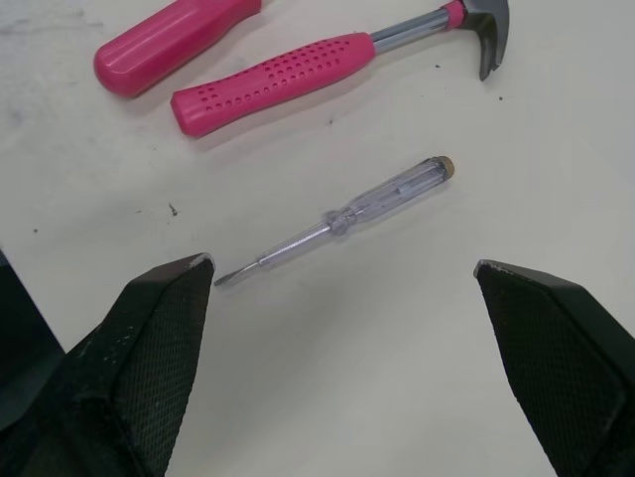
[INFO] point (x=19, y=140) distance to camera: 17.2 cm.
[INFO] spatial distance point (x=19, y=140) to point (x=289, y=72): 12.5 cm.
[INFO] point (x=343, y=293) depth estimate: 18.4 cm.
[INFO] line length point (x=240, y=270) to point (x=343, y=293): 4.9 cm.
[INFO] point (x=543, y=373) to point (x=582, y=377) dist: 1.1 cm.
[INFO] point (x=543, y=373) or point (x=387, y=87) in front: Point (x=543, y=373).
